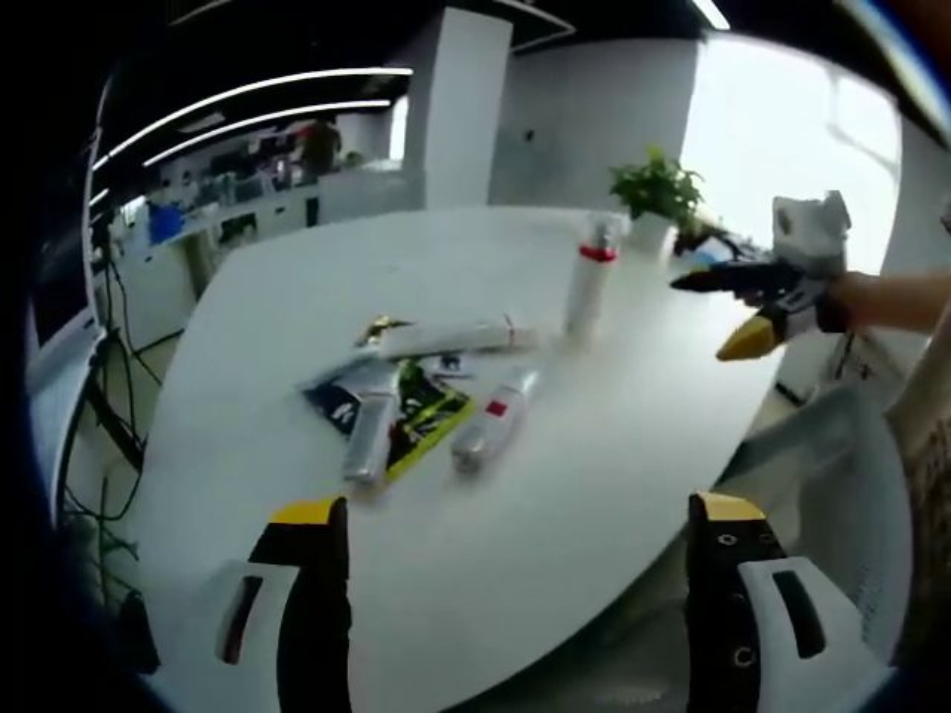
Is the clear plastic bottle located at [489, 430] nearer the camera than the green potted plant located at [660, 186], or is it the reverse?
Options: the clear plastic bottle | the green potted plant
the clear plastic bottle
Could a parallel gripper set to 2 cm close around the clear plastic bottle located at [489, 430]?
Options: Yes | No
No
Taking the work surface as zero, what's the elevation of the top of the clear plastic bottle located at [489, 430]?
3 cm.
